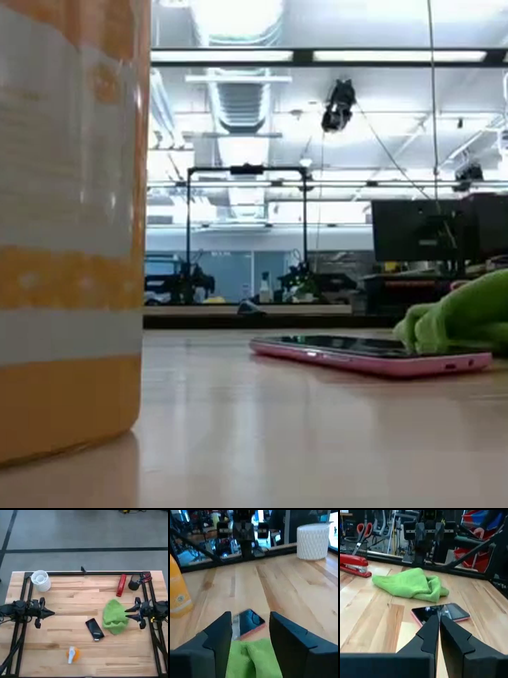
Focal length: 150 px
Please find the distance between the cloth near 250,659 and the gripper's fingertips. Tell me briefly. Answer: The separation between the fingertips and the cloth near 250,659 measures 7.1 in.
